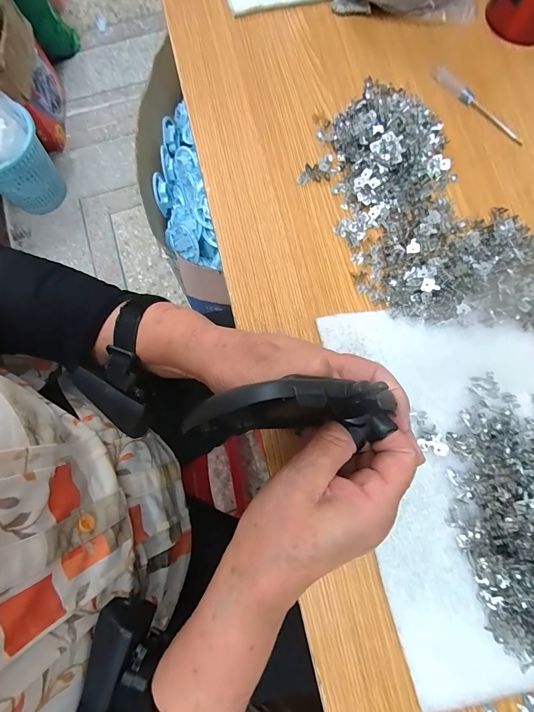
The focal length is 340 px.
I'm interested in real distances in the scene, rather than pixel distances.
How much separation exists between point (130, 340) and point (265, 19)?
1.403 ft

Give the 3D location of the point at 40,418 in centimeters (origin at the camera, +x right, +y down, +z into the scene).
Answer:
(-17.0, 4.7, 25.5)

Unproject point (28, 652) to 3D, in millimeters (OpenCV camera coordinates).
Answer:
(-132, 165, 186)

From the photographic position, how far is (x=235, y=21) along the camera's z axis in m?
0.412

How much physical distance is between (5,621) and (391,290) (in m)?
0.352

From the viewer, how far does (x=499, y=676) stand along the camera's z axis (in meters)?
0.243

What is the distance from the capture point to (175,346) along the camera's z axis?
0.248 meters

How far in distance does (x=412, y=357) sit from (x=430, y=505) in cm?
12.2

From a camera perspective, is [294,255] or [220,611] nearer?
[220,611]

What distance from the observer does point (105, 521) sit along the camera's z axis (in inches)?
10.53

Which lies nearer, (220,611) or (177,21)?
(220,611)

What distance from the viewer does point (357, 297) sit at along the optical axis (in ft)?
1.038

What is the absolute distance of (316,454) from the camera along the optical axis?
189mm

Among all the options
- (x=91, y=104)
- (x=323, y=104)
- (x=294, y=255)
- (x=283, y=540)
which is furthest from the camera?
(x=91, y=104)

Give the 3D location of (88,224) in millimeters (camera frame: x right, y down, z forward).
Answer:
(-660, -486, 1279)

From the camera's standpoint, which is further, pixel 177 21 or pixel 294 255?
pixel 177 21

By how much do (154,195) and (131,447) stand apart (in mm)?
758

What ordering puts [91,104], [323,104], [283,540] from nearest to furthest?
[283,540]
[323,104]
[91,104]

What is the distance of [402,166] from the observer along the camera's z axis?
0.330 metres

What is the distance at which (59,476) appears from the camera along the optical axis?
0.253m

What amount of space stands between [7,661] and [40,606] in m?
0.029

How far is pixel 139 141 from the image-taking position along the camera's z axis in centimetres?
82.6
